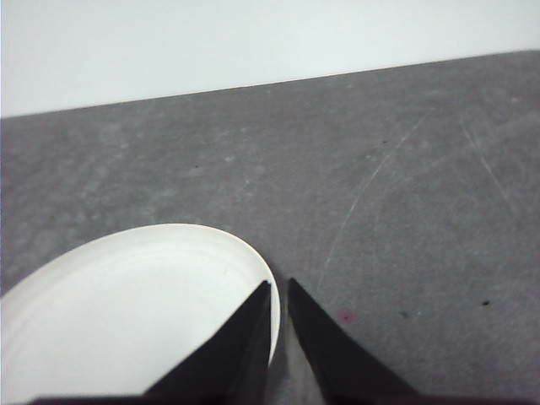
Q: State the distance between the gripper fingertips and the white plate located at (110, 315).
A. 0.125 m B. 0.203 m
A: B. 0.203 m
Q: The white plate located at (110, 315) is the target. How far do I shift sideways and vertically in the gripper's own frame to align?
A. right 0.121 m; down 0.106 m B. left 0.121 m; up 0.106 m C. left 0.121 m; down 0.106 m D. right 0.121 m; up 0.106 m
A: C. left 0.121 m; down 0.106 m
